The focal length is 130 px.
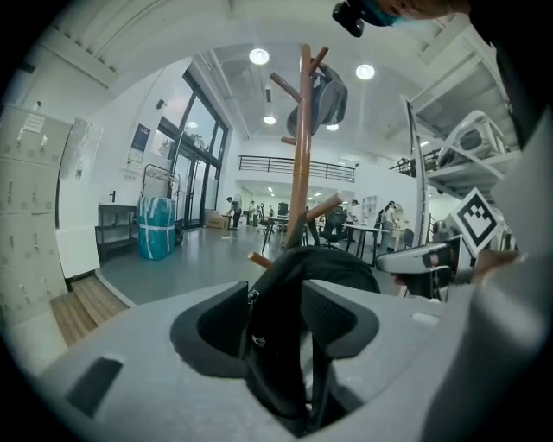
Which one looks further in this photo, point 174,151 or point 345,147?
point 345,147

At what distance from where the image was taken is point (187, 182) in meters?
3.38

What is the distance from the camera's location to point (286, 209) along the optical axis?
449.0 cm

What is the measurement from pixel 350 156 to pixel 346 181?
127.3cm

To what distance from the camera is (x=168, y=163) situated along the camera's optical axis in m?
2.48

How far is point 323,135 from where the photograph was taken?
5.22 m

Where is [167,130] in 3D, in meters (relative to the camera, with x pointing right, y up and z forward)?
(-2.508, 2.012, 2.122)

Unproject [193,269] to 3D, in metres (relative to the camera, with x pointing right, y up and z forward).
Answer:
(-1.144, -0.703, 1.543)

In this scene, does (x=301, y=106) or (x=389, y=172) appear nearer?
(x=301, y=106)

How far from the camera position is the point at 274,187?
6.34 m

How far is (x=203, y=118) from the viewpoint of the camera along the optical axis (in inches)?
132.57

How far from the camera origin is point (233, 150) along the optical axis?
211.56 inches

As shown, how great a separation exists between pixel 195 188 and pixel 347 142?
6.65 metres

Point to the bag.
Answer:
[281, 345]

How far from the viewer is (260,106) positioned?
13.483ft

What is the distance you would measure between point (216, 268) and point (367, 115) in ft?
21.25

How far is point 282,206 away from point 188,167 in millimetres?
3248

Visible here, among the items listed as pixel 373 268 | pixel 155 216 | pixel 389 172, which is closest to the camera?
pixel 155 216
